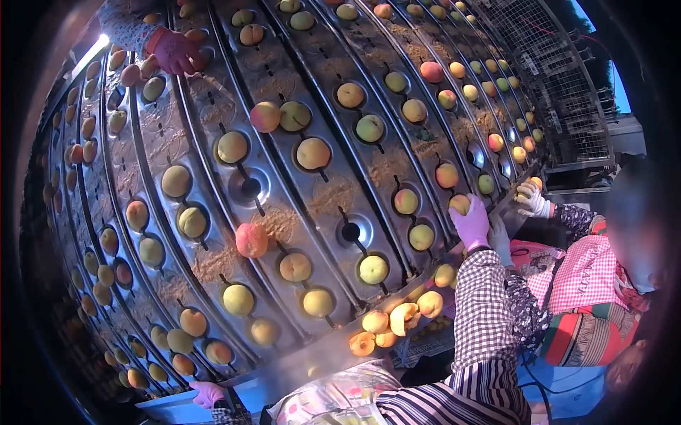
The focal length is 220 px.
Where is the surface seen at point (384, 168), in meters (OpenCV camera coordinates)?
(0.085, -0.090, 0.466)

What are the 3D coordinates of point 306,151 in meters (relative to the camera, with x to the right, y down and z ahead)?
(-0.075, -0.112, 0.405)

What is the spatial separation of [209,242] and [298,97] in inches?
13.87

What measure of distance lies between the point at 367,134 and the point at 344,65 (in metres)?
0.194

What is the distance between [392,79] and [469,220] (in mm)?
389

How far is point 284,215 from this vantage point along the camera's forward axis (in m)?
0.415

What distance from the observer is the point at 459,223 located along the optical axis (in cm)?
45.1

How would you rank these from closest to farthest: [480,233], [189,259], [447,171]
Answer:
[189,259], [480,233], [447,171]

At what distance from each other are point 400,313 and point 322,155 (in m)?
0.366

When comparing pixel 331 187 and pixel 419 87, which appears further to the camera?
pixel 419 87

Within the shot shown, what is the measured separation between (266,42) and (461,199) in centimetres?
62.6

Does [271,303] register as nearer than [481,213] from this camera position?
Yes

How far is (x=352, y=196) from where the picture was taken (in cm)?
45.1

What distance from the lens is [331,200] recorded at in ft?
1.435

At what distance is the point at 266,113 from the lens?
0.343 m

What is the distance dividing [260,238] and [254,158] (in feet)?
0.538

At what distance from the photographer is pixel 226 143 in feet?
1.184

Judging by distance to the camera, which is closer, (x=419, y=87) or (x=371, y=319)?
(x=371, y=319)

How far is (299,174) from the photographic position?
42.6 cm

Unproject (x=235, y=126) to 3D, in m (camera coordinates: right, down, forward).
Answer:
(-0.227, -0.172, 0.385)

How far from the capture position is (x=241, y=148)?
388 millimetres

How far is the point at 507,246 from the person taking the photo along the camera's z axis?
0.462 m

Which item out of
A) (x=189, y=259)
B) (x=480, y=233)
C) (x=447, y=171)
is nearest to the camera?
(x=189, y=259)
